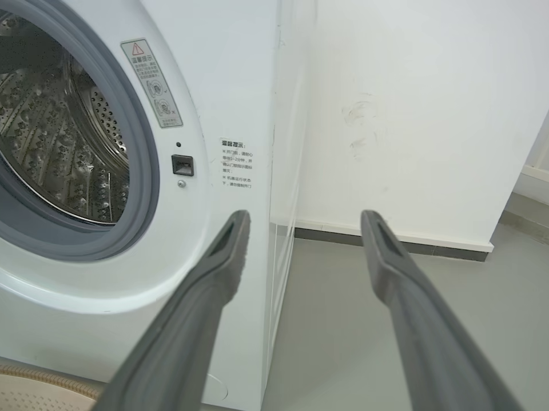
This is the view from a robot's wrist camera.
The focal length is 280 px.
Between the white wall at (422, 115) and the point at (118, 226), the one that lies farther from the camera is the white wall at (422, 115).
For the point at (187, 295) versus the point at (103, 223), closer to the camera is the point at (187, 295).
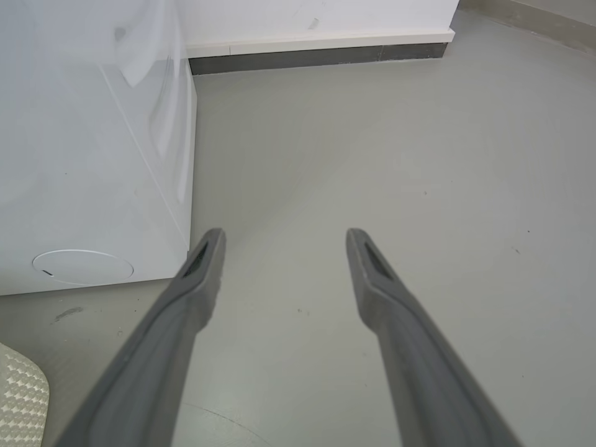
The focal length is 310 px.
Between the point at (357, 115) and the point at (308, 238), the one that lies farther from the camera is the point at (357, 115).
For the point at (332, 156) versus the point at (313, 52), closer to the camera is the point at (332, 156).
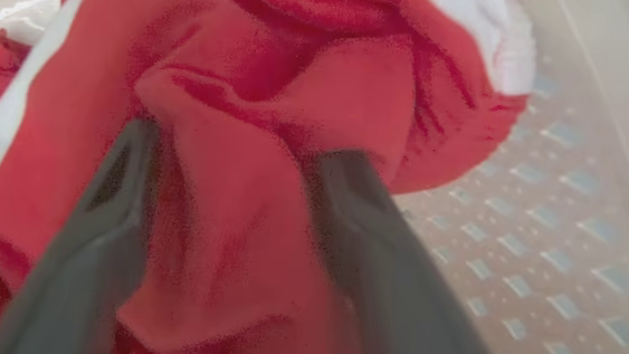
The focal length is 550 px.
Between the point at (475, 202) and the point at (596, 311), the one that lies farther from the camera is the point at (475, 202).
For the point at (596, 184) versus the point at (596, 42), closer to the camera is the point at (596, 42).
